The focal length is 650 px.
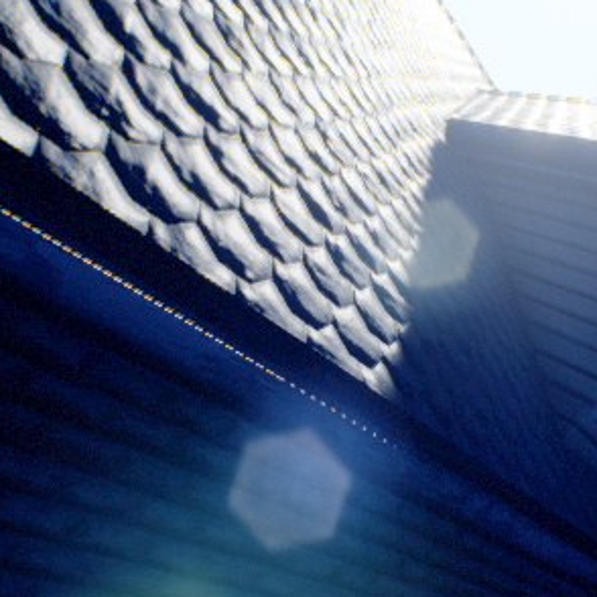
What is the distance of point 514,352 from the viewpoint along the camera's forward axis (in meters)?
3.71

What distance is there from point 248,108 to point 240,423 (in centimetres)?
108

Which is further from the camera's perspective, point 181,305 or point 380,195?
point 380,195

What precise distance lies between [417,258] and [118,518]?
174 centimetres

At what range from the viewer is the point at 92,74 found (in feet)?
5.58

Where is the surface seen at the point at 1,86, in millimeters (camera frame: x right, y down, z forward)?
(-590, -420, 1431)

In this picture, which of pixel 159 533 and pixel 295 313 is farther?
pixel 159 533

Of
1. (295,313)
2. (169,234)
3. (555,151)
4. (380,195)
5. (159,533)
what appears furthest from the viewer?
(555,151)

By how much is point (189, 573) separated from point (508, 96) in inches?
249

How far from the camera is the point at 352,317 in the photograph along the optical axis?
221 centimetres

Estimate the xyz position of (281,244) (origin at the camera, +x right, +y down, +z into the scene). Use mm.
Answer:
(-43, -159, 2052)

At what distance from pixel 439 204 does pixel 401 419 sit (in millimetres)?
1946

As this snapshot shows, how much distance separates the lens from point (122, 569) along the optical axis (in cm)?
212

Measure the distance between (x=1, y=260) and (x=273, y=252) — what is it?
2.83 ft

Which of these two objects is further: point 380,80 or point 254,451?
point 380,80

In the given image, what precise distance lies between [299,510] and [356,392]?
2.10 ft

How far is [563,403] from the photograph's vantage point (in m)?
3.80

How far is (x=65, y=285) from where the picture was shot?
133 cm

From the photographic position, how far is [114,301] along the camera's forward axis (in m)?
1.38

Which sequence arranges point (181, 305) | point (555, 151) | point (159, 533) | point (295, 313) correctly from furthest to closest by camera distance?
point (555, 151) → point (159, 533) → point (295, 313) → point (181, 305)

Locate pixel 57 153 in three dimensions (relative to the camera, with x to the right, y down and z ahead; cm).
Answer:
(-50, -30, 146)

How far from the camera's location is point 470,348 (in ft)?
10.1

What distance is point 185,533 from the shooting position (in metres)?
2.21
